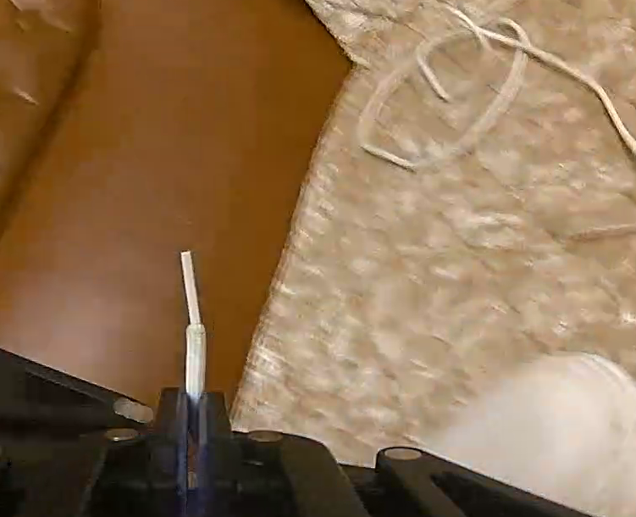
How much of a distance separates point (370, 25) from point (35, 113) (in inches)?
13.99

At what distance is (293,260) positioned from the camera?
57.3 centimetres

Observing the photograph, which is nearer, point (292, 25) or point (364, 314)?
point (364, 314)

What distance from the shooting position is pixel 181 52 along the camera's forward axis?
2.031ft

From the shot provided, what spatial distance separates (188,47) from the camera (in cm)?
62.2

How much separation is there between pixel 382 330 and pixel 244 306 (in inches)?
6.85

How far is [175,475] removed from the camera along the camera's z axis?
94mm

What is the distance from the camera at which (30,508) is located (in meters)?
0.068

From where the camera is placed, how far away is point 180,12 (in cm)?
63.1

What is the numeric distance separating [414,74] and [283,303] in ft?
0.774

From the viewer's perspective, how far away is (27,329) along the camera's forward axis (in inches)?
20.30

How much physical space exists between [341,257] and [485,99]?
0.169 metres

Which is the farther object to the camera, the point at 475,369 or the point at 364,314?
the point at 364,314

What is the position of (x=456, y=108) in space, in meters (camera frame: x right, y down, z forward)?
(0.110, -0.116, 0.476)

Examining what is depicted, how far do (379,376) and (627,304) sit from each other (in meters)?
0.179

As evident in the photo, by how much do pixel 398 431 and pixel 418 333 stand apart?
6.4 cm

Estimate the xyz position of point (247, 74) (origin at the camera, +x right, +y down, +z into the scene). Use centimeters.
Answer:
(-6.7, -18.8, 62.6)

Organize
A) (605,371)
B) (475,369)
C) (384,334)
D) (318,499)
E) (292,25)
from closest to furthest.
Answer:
1. (318,499)
2. (605,371)
3. (475,369)
4. (384,334)
5. (292,25)

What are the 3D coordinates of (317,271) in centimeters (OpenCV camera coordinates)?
(-0.1, 1.1, 53.2)

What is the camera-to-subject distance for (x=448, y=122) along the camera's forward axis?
1.558 feet

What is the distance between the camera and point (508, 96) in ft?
1.403

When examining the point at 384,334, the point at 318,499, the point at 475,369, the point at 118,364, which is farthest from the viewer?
the point at 118,364
